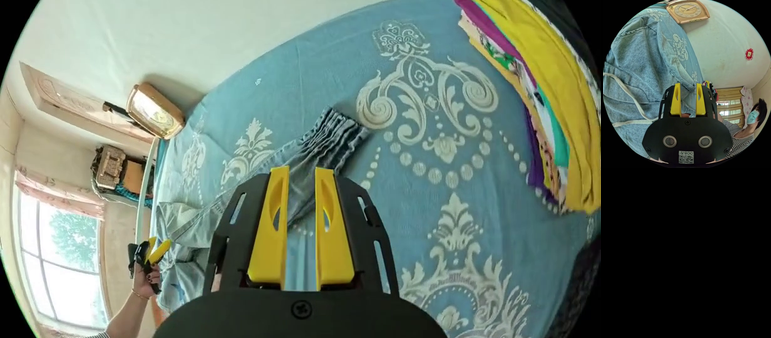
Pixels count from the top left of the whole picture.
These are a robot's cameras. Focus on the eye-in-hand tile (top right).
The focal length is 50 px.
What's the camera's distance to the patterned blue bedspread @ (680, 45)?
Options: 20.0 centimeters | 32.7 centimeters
32.7 centimeters

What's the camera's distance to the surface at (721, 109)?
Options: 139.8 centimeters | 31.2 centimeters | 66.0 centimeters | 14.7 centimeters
139.8 centimeters

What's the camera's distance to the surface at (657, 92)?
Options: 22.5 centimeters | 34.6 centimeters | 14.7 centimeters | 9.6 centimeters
14.7 centimeters

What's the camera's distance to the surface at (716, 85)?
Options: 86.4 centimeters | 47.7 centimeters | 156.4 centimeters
156.4 centimeters

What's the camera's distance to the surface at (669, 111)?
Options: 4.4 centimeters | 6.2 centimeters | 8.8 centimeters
6.2 centimeters

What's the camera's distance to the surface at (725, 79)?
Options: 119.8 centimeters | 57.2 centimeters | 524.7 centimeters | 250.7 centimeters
119.8 centimeters

